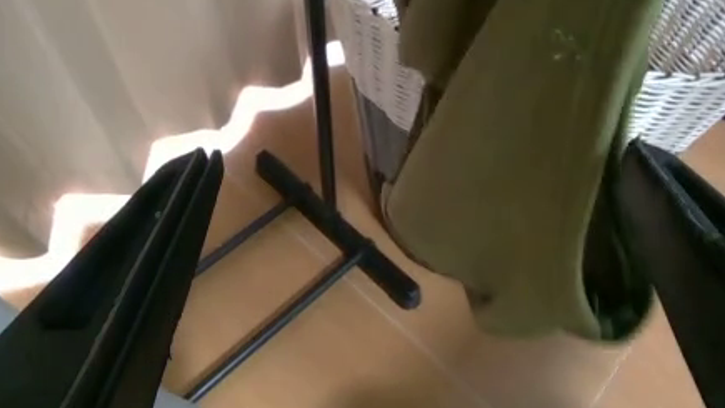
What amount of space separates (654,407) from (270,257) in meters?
0.648

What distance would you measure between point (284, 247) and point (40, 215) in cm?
36.4

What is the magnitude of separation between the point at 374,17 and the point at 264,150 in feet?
1.706

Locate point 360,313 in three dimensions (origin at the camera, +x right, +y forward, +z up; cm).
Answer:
(-0.3, 89.4, -17.8)

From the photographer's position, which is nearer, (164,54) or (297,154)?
(164,54)

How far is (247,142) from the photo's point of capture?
3.312 ft

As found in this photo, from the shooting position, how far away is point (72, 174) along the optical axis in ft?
2.549

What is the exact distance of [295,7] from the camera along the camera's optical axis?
0.884 m

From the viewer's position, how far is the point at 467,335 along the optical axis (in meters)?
0.882

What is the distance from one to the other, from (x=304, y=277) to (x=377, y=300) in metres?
0.127

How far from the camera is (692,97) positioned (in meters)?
0.538

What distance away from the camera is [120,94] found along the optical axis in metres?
0.759

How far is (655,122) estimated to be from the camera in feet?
1.861

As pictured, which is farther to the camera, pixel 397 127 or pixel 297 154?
pixel 297 154

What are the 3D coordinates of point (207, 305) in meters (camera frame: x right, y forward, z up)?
(-0.246, 0.875, -0.161)

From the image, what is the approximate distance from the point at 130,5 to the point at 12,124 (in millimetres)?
206

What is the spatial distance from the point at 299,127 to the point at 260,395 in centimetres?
50.3

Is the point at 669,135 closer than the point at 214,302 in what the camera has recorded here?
Yes

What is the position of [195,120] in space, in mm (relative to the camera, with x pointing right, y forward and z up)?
(-269, 882, 136)

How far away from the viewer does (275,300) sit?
2.900ft

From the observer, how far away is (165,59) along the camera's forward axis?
770 millimetres
